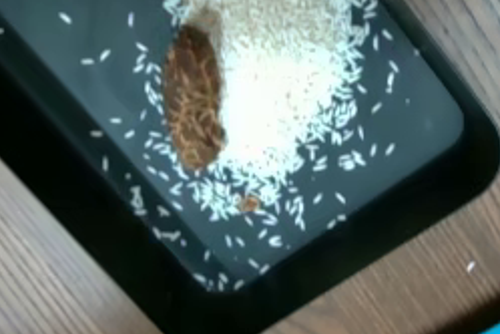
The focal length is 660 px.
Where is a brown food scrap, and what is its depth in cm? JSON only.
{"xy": [193, 85], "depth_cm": 29.2}
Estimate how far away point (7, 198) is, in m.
0.349
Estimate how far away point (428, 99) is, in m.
0.305
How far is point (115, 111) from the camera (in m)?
0.323
